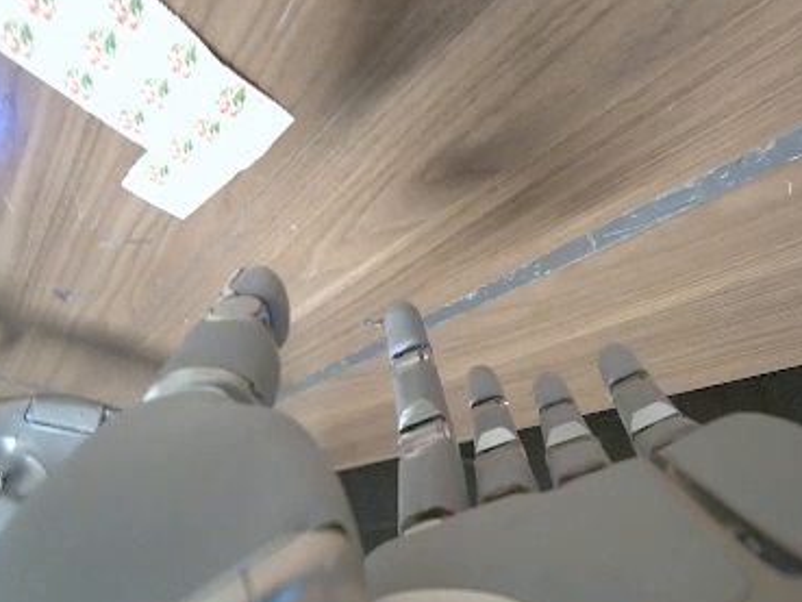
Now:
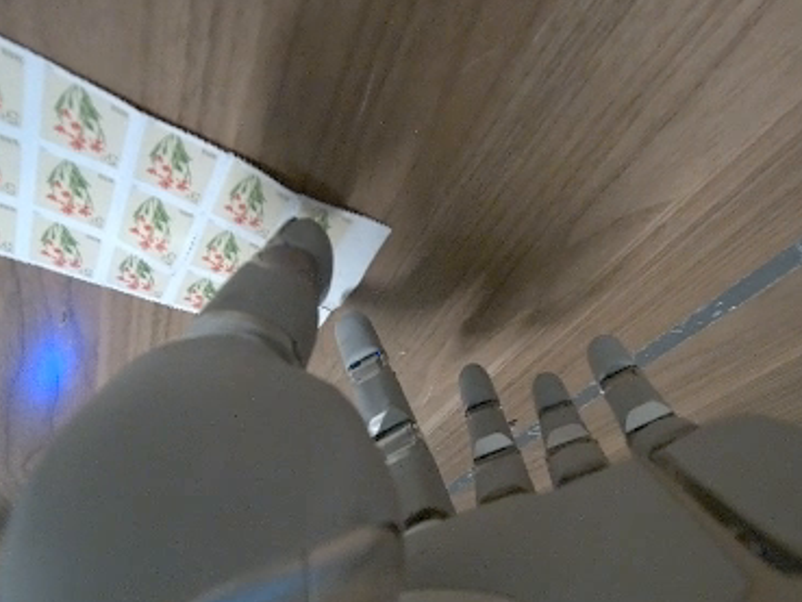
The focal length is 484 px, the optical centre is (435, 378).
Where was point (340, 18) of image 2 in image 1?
out of view
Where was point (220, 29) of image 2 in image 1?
out of view
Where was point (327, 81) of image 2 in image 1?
out of view
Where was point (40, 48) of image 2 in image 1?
out of view
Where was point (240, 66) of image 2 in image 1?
out of view
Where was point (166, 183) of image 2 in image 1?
[121, 20]
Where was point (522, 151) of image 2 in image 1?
[395, 95]
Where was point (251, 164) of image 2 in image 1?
[191, 30]
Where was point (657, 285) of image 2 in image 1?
[492, 235]
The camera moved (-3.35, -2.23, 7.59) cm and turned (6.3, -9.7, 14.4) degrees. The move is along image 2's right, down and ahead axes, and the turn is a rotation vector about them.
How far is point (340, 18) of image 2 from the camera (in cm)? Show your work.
Same point in image 1: out of view, so can't triangulate
Estimated depth ≈ 11.7 cm
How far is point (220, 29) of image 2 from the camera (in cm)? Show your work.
Same point in image 1: out of view, so can't triangulate
Estimated depth ≈ 11.6 cm
